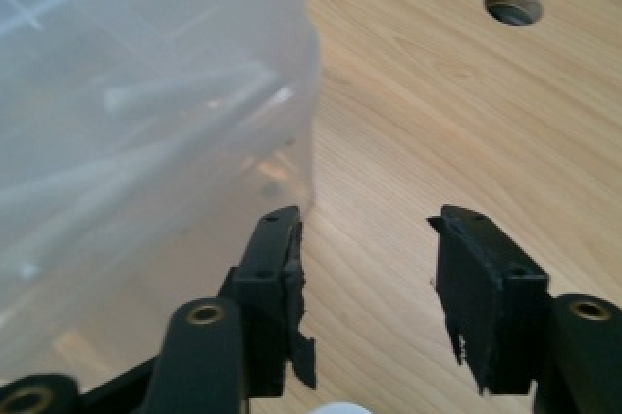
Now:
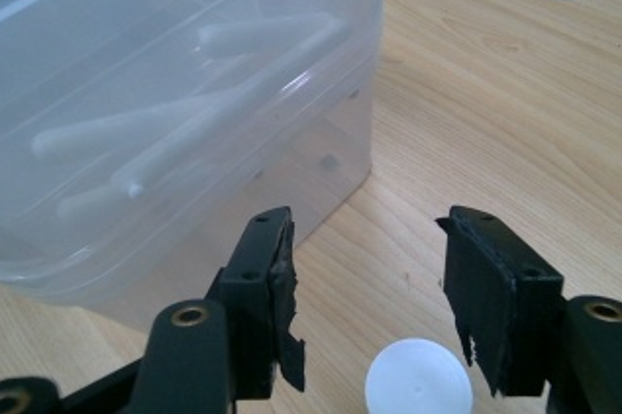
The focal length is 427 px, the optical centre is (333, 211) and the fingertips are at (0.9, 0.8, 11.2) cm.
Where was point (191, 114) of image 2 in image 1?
[99, 182]
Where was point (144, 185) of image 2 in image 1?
[41, 265]
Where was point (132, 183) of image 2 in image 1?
[26, 263]
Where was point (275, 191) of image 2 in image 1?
[206, 240]
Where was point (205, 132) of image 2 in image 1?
[116, 199]
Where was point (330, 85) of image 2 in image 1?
[263, 135]
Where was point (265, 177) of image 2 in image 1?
[192, 232]
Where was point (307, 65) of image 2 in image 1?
[234, 120]
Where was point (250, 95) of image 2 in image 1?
[170, 156]
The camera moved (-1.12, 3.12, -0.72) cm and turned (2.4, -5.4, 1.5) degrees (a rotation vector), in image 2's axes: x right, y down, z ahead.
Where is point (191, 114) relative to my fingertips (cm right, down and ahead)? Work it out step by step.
Match in image 1: (99, 182)
Lens distortion: small
Corrected for the turn = (99, 182) rotated by (-2.4, 5.4, -1.5) degrees = (149, 206)
Disparity in y = 206 - 114 = 92 px
Pixels from centre = 206 - 211 = -5 px
Depth = (focal length * move down - pixels from centre * move ahead) / disparity = (427 * 3.12 - (-5) * (-0.72)) / 92 = (1332.24 - 3.6) / 92 = 1328.64 / 92 = 14.4 cm
Right of the camera = (x - centre x) * depth / focal length = (191 - 333) * 14.4 / 427 = -4.8 cm
Down from the camera = (y - centre y) * depth / focal length = (114 - 211) * 14.4 / 427 = -3.3 cm
Offset = (right, down, depth) - fingertips = (-4.8, -3.3, 14.4) - (0.9, 0.8, 11.2) = (-5.7, -4.1, 3.2) cm
Is that point where the fingertips would close? no
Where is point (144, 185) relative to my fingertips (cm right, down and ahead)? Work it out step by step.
Match in image 1: (41, 265)
Lens distortion: small
Corrected for the turn = (41, 265) rotated by (-2.4, 5.4, -1.5) degrees = (97, 286)
Disparity in y = 286 - 185 = 101 px
Pixels from centre = 286 - 211 = 75 px
Depth = (focal length * move down - pixels from centre * move ahead) / disparity = (427 * 3.12 - 75 * (-0.72)) / 101 = (1332.24 - (-54)) / 101 = 1386.24 / 101 = 13.7 cm
Right of the camera = (x - centre x) * depth / focal length = (144 - 333) * 13.7 / 427 = -6.1 cm
Down from the camera = (y - centre y) * depth / focal length = (185 - 211) * 13.7 / 427 = -0.8 cm
Offset = (right, down, depth) - fingertips = (-6.1, -0.8, 13.7) - (0.9, 0.8, 11.2) = (-7.0, -1.6, 2.5) cm
Is that point where the fingertips would close? no
